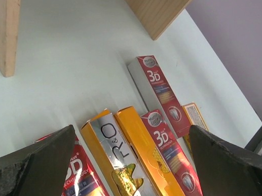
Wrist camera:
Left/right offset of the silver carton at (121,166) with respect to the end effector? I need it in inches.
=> 0.6 inches left
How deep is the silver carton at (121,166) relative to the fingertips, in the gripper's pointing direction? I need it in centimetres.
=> ~4.1 centimetres
